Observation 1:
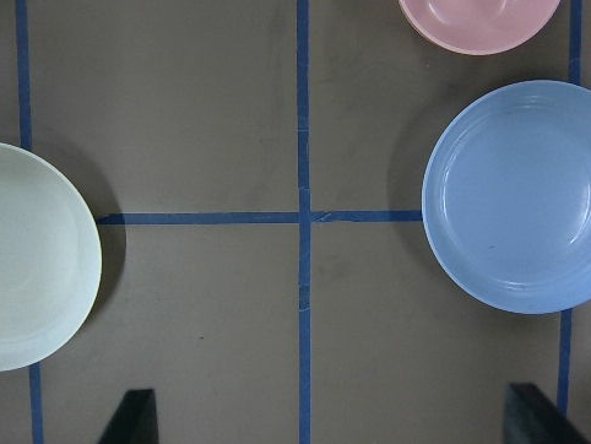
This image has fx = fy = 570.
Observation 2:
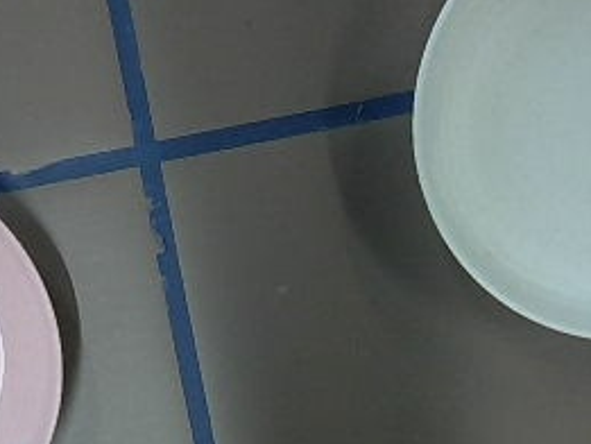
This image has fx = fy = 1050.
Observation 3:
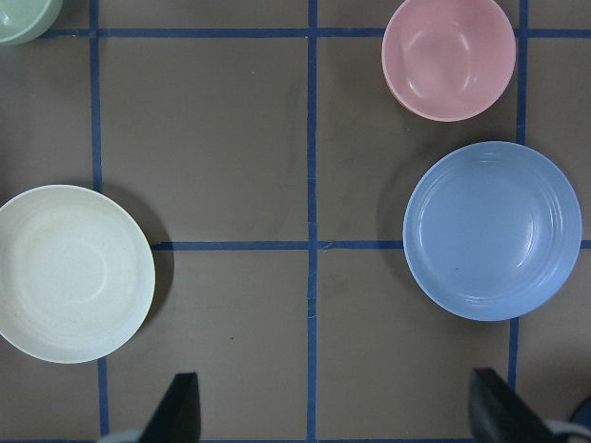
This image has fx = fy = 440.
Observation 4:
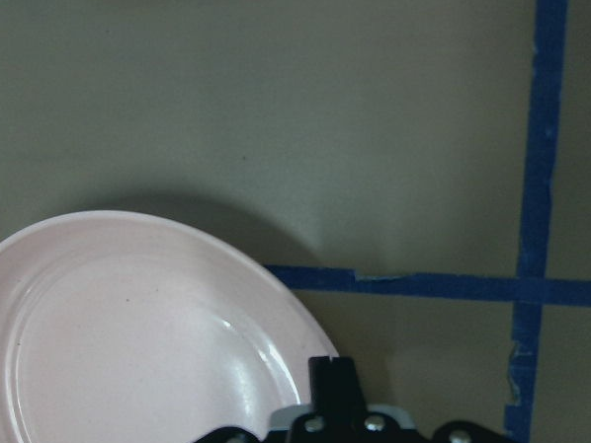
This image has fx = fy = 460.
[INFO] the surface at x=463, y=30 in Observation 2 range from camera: 48.5 centimeters
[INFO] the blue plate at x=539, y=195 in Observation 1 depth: 51.2 centimeters
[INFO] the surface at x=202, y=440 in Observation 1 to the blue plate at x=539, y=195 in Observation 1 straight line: 37.8 centimeters
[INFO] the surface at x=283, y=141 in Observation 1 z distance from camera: 50.3 centimeters
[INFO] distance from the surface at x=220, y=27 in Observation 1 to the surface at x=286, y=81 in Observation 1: 7.4 centimeters
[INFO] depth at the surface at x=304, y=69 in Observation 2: 50.2 centimeters
